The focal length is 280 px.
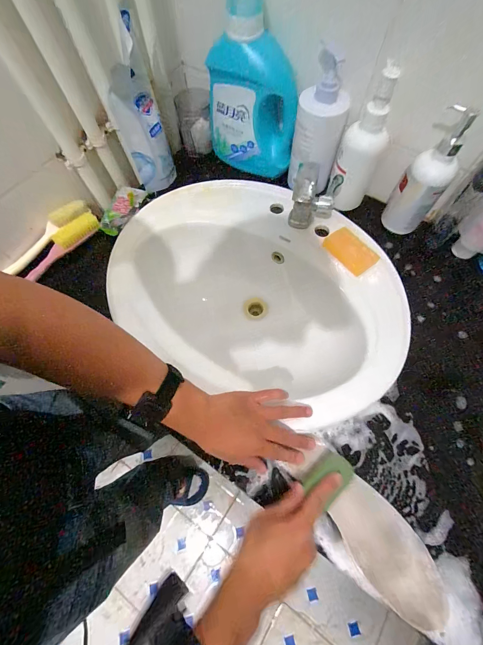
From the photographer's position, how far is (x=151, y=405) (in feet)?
1.08

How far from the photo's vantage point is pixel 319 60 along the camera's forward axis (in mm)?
450

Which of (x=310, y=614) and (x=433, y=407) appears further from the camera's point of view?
(x=310, y=614)

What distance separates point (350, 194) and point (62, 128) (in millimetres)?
527

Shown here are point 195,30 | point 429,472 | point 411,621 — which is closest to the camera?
point 411,621

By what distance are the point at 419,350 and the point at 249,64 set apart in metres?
0.54

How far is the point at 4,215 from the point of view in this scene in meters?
0.53

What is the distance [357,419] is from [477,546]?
0.20 m

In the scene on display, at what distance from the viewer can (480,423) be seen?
0.42 m

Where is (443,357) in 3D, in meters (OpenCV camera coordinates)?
(0.328, 0.057, 0.460)

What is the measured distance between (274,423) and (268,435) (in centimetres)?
1.8

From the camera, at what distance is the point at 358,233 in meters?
0.51

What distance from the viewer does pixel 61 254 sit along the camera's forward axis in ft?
1.78

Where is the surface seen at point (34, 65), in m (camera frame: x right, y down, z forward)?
(-0.310, -0.384, 0.424)

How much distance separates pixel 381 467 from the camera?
0.40m

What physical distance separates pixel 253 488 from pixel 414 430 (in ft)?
0.82

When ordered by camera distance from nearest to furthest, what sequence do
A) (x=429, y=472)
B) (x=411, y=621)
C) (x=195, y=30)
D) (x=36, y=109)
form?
(x=411, y=621) → (x=429, y=472) → (x=36, y=109) → (x=195, y=30)

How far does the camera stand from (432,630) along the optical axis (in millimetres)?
325

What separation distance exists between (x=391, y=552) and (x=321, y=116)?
62.8cm

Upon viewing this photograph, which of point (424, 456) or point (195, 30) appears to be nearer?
point (424, 456)

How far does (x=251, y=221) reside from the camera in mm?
576

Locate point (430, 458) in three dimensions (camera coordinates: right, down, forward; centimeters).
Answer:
(26.8, 19.3, 40.3)

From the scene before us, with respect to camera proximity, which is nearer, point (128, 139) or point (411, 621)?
point (411, 621)
